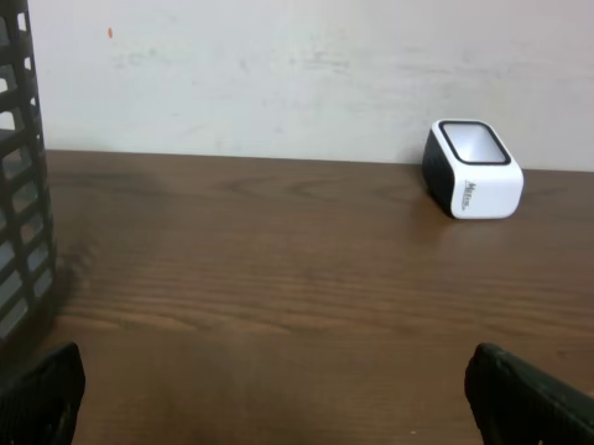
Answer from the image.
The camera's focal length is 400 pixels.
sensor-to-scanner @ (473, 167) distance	46cm
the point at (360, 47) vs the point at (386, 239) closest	The point at (386, 239)
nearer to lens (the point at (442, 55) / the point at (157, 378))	The point at (157, 378)
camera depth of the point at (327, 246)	43cm
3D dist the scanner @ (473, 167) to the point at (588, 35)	28cm
